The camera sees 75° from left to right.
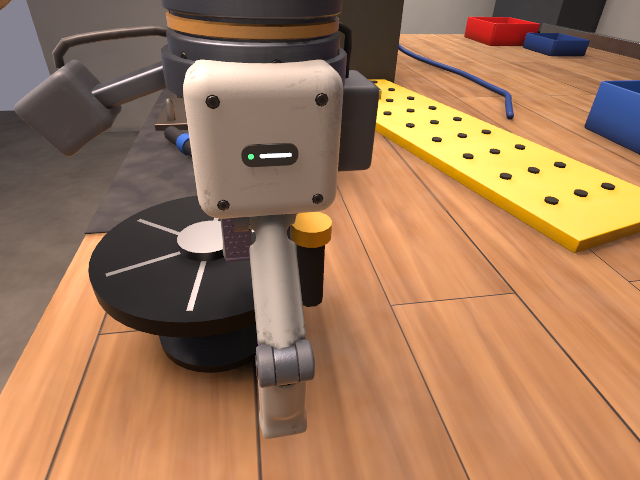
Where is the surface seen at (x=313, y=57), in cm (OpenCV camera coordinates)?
(-0.2, -6.1, 14.0)

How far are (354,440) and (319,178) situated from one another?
0.231 metres

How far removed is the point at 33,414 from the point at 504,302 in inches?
17.00

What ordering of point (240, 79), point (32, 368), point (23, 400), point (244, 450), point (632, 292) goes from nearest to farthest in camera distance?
point (240, 79)
point (244, 450)
point (23, 400)
point (32, 368)
point (632, 292)

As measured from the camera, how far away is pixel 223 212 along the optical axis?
14.9 cm

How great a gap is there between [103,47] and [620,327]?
317.4 centimetres

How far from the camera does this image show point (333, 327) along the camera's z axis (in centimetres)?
39.8

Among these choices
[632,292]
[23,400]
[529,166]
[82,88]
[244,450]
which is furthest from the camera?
[529,166]

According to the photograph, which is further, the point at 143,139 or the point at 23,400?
the point at 143,139

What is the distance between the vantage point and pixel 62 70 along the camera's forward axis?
0.143 meters

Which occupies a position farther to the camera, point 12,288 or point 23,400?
point 12,288

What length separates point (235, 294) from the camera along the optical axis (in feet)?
0.963

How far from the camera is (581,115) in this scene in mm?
1001

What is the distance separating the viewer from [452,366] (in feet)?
1.193

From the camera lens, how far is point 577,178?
65.0 centimetres

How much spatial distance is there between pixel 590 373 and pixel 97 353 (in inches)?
16.93

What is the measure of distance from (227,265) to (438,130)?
0.632 meters

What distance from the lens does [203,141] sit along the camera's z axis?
0.134 metres

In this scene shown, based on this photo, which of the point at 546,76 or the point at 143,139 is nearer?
the point at 143,139

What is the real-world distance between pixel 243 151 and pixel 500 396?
12.15 inches

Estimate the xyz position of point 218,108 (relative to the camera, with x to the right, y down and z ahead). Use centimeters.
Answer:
(-3.1, -4.1, 12.8)

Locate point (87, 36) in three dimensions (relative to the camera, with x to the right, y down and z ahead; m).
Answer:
(-0.081, -0.071, 0.145)

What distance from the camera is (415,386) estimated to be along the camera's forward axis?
0.345 metres
